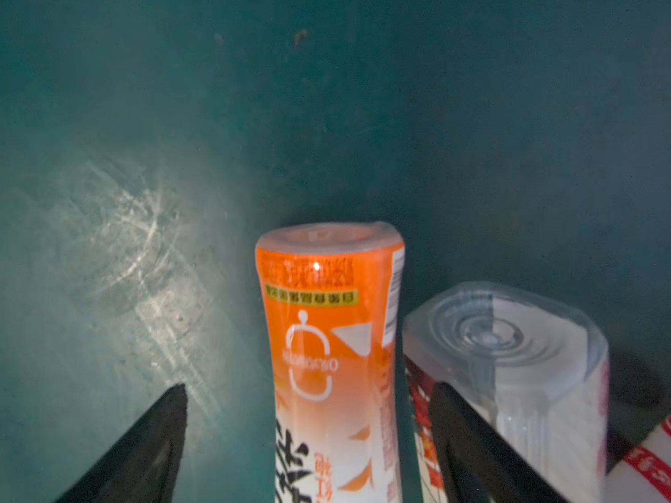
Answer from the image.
How far does the camera sit from the orange-labelled plastic bottle at pixel (331, 353), in cm?
Roughly 10.3 cm
Vertically, in the gripper's view, how far is the orange-labelled plastic bottle at pixel (331, 353) from the jaws' center line, in cm?
Up: 0.7 cm
The orange-labelled plastic bottle at pixel (331, 353) — left of the gripper or not?
No
